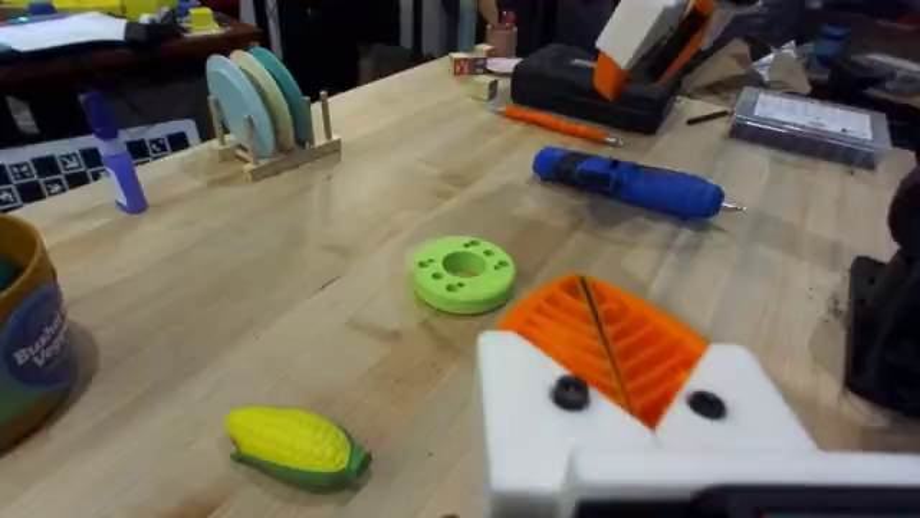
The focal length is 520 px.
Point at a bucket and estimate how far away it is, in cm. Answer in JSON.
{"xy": [22, 346], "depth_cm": 28.8}
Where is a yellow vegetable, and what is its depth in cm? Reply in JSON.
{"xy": [295, 442], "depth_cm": 29.4}
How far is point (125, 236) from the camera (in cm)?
48.8
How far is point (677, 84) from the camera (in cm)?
80.8
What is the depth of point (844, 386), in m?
0.391
